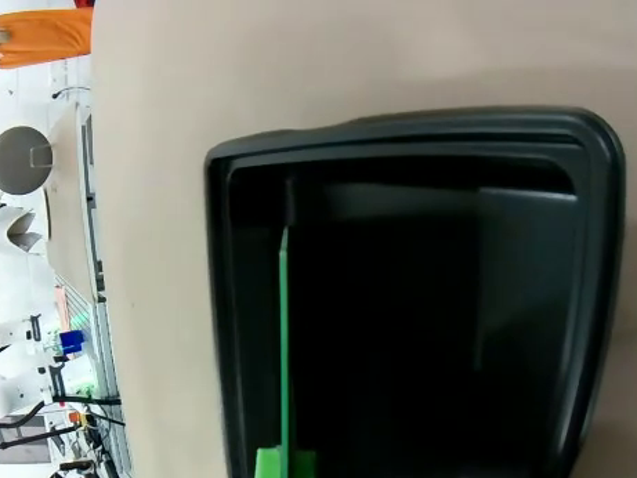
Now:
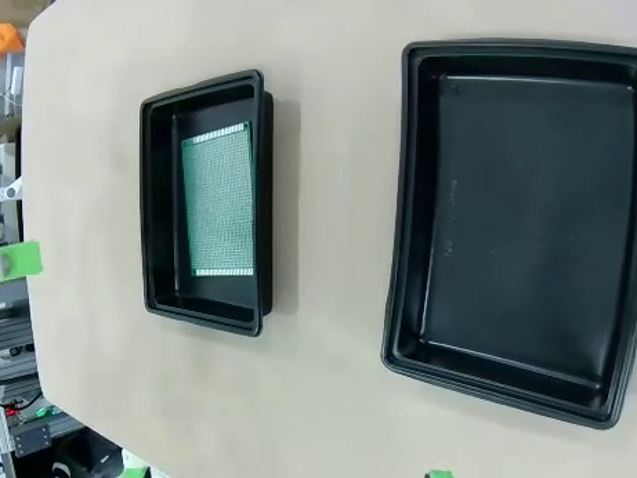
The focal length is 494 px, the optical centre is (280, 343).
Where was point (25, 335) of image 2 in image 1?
hidden
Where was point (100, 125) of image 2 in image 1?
[170, 169]
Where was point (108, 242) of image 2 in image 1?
[193, 373]
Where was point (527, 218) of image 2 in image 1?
out of view
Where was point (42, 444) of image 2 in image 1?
hidden
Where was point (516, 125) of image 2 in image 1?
out of view
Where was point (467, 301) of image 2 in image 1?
out of view
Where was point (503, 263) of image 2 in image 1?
out of view
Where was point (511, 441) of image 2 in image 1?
out of view
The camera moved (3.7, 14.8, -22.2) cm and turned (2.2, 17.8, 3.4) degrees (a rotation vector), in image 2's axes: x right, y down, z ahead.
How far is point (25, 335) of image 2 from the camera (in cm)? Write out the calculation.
Match in image 1: hidden, so can't triangulate
Estimated depth ≈ 200.7 cm
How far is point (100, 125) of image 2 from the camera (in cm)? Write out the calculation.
Match in image 1: (170, 169)
Lens distortion: too large to triangulate
Estimated depth ≈ 47.8 cm
